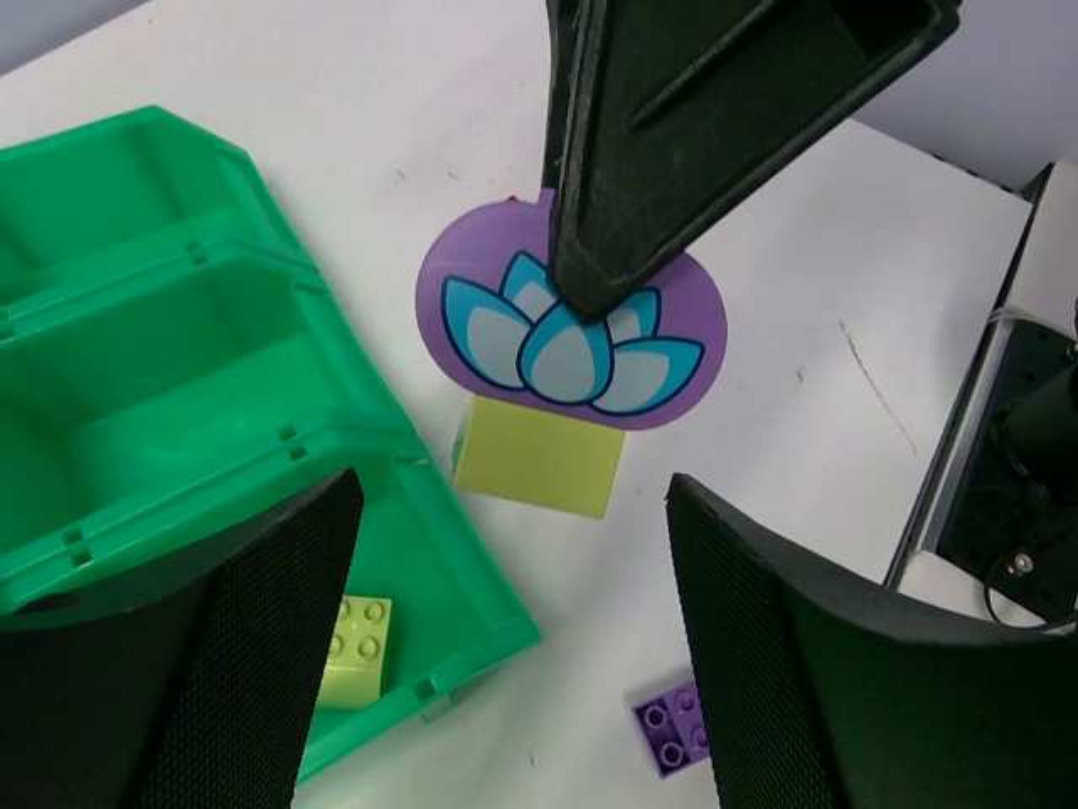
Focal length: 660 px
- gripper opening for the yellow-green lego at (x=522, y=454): 1.8 cm.
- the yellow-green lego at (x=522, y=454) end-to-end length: 3.2 cm.
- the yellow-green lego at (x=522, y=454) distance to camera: 13.0 cm.
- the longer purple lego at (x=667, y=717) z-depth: 29.7 cm.
